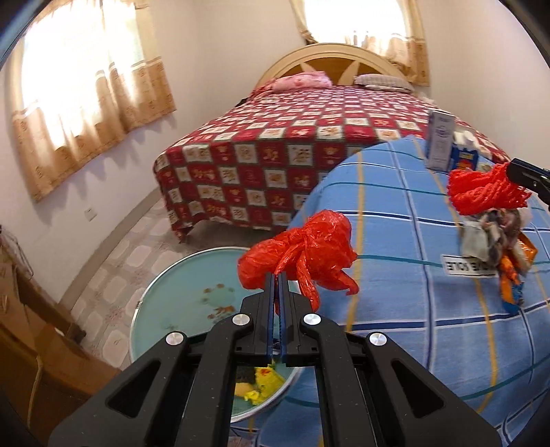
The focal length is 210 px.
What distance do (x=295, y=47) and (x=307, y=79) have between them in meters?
0.658

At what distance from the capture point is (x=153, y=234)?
137.2 centimetres

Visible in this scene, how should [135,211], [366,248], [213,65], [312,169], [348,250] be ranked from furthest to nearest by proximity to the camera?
[213,65] > [135,211] > [312,169] > [366,248] > [348,250]

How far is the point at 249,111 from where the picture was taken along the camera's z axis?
3.752 ft

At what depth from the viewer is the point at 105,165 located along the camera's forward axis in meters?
1.179

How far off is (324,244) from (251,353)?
7.8cm

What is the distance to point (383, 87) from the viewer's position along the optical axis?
1.560 metres

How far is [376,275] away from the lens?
19.0 centimetres

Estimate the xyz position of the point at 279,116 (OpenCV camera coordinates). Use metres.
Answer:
(0.018, -0.506, 0.884)

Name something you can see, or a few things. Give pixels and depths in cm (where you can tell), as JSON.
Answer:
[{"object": "wooden cabinet", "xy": [31, 344]}, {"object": "pale teal bin", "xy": [193, 303], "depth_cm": 30.7}, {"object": "crumpled red plastic bag", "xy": [309, 248], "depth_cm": 12.4}, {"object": "blue checked cloth", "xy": [394, 213], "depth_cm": 26.1}]

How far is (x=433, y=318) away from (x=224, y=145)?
0.781m

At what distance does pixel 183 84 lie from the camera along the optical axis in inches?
70.02

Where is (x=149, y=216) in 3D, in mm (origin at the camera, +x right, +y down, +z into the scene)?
(-1073, -88, 1580)

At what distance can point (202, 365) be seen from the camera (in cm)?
5.2

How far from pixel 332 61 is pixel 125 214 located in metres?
2.621

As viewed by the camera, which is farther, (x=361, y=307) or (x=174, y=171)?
(x=174, y=171)

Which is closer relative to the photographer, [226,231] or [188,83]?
[226,231]

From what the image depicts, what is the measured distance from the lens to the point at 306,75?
1767mm
